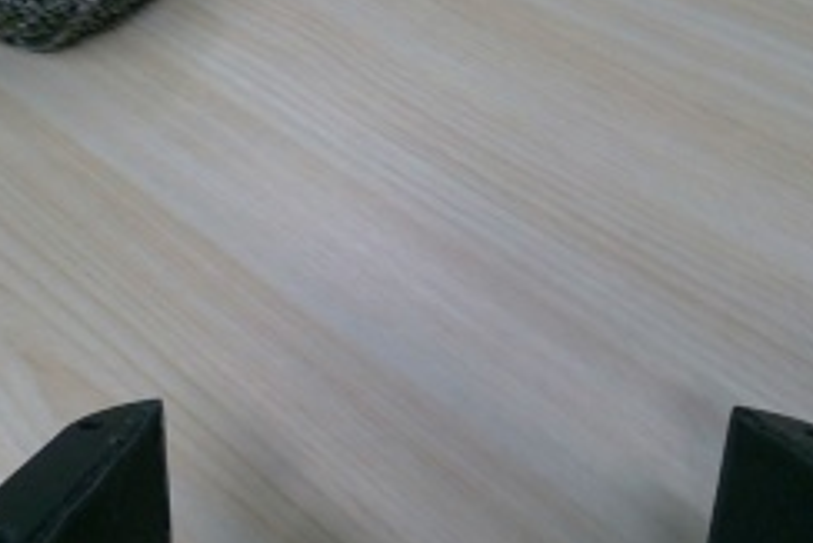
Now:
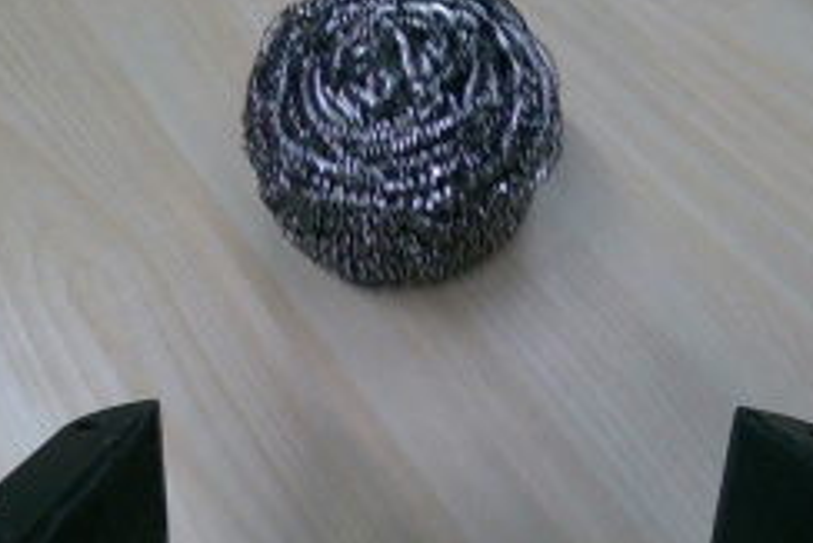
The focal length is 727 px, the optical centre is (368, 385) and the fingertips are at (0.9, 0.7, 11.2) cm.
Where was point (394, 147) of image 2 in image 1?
out of view
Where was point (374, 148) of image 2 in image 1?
out of view
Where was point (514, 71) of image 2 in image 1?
out of view
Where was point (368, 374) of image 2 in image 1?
[85, 130]
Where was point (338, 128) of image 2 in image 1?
out of view
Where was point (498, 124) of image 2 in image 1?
out of view
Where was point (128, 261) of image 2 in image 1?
out of view
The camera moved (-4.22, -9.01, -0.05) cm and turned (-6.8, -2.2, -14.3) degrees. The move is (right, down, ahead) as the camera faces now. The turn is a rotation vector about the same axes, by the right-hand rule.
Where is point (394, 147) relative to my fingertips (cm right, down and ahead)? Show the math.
In image 1: out of view, so can't triangulate
Depth: about 12.5 cm
Right of the camera = (x - centre x) * depth / focal length = (394 - 368) * 12.5 / 727 = 0.4 cm
Down from the camera = (y - centre y) * depth / focal length = (147 - 385) * 12.5 / 727 = -4.1 cm
Offset = (right, down, depth) - fingertips = (0.4, -4.1, 12.5) - (0.9, 0.7, 11.2) = (-0.5, -4.8, 1.3) cm
Is that point where the fingertips would close? no
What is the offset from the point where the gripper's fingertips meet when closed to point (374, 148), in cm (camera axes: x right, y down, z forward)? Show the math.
In image 1: out of view, so can't triangulate
Depth: about 12.5 cm
Right of the camera = (x - centre x) * depth / focal length = (374 - 368) * 12.5 / 727 = 0.1 cm
Down from the camera = (y - centre y) * depth / focal length = (148 - 385) * 12.5 / 727 = -4.1 cm
Offset = (right, down, depth) - fingertips = (0.1, -4.1, 12.5) - (0.9, 0.7, 11.2) = (-0.8, -4.8, 1.3) cm
Is that point where the fingertips would close? no
